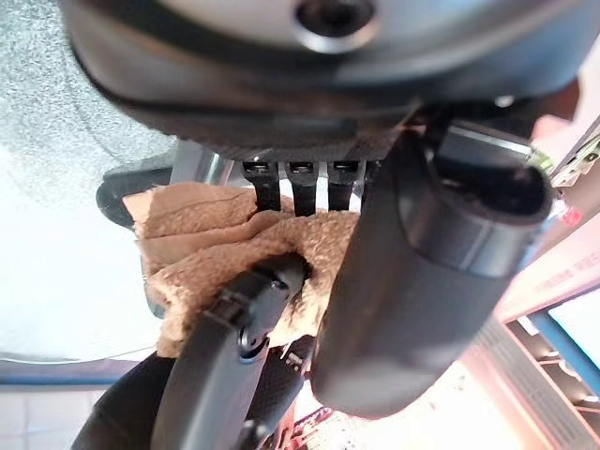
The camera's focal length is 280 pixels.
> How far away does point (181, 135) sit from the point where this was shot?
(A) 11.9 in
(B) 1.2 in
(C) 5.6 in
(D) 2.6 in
(D) 2.6 in
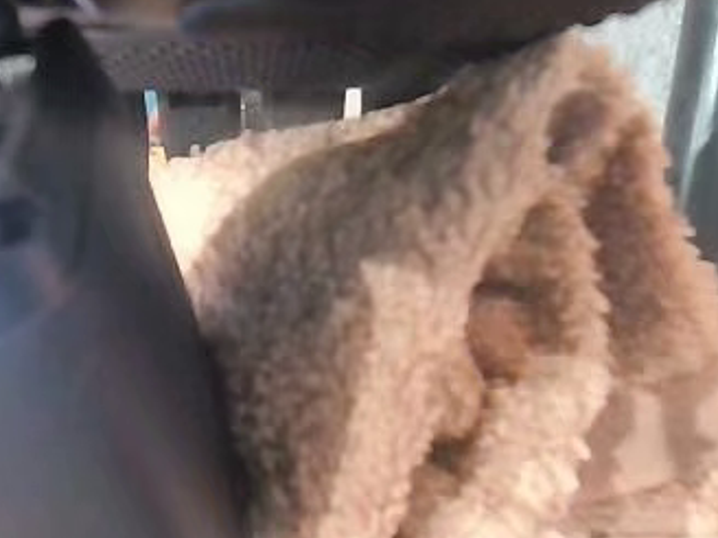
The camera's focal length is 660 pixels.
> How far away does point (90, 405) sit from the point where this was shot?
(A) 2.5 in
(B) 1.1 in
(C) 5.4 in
(A) 2.5 in
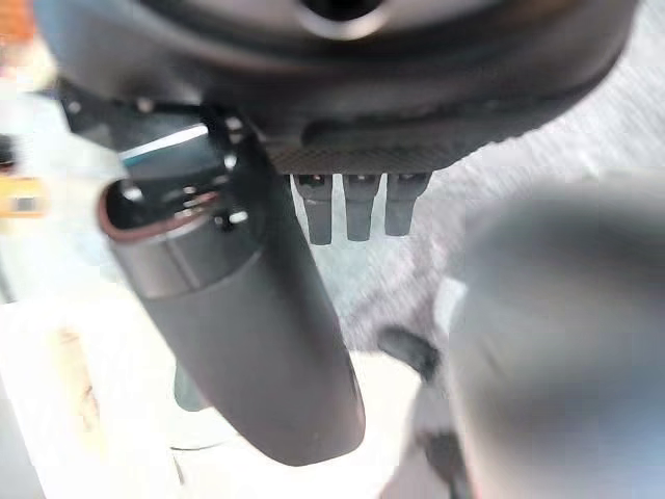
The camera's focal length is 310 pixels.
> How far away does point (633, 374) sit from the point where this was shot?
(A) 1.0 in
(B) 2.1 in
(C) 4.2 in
(C) 4.2 in
